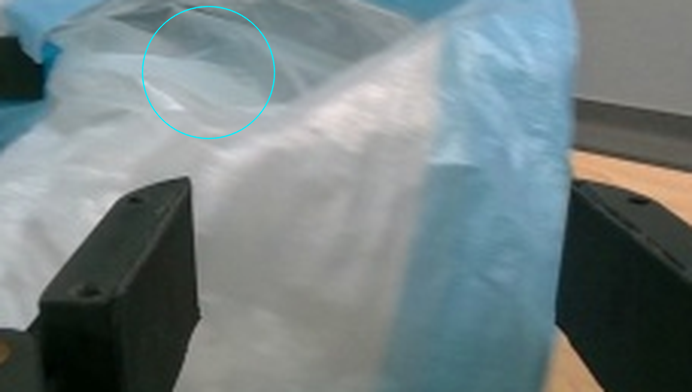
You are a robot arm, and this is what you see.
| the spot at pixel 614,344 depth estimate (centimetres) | 10 |
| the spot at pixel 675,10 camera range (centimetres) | 173 |
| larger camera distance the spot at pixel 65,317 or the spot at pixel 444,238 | spot at pixel 444,238 |
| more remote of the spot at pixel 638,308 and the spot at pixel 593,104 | spot at pixel 593,104 |
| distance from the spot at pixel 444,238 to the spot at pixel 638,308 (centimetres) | 6 |
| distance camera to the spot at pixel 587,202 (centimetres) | 11 |
